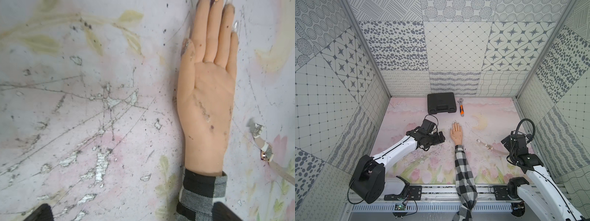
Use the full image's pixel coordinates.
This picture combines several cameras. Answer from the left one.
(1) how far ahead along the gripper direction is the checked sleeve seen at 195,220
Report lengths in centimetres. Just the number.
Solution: 6.1
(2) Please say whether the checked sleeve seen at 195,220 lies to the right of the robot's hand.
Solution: yes
